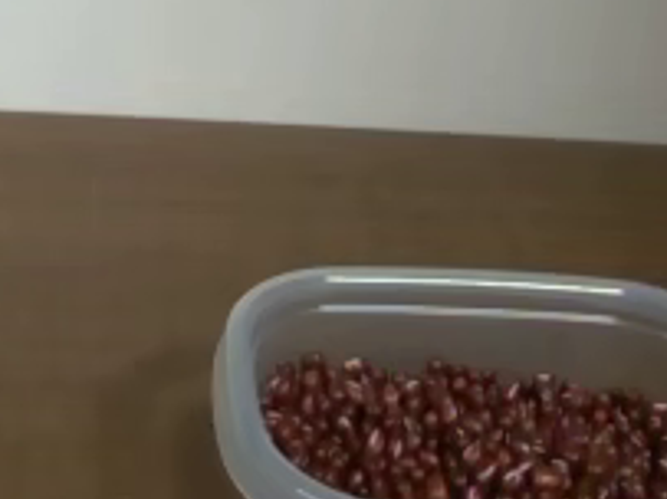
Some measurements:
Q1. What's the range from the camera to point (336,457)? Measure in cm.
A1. 31.3 centimeters

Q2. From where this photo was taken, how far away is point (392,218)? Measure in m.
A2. 0.548 meters

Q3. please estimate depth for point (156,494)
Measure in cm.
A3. 35.0 centimeters

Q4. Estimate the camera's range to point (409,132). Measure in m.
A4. 0.643 meters

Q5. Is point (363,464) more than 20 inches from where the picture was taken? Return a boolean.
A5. False

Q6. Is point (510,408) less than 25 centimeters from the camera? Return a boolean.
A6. False

